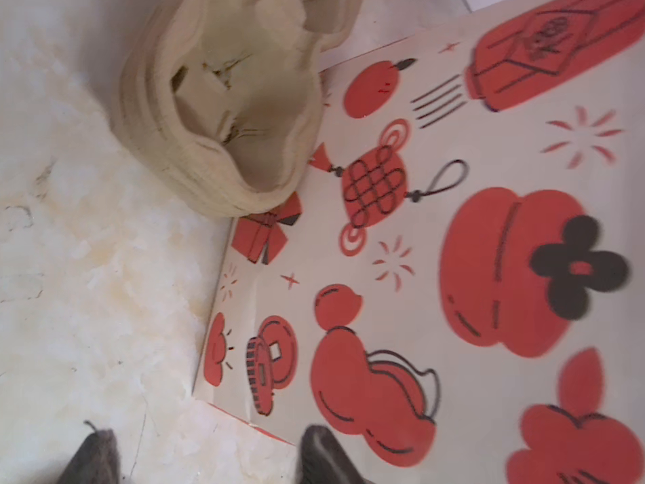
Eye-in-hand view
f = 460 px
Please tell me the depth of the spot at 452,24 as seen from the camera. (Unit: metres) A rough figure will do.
0.24 metres

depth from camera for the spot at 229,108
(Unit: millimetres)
266 millimetres

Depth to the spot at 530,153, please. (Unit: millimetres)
188 millimetres

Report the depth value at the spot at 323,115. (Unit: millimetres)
273 millimetres

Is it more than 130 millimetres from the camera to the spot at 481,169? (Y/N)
Y

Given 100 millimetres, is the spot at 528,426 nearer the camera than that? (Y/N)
N

